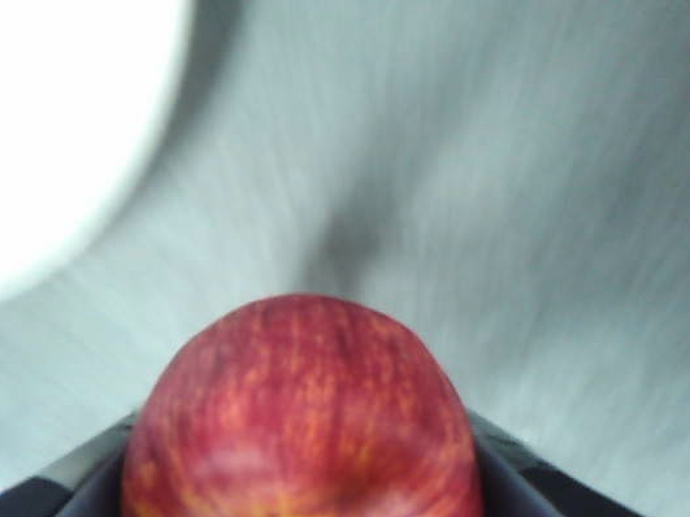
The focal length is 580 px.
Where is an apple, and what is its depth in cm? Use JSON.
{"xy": [306, 412], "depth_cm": 8.6}
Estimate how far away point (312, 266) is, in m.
0.180
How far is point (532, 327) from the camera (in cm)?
17.7
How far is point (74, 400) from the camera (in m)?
0.200
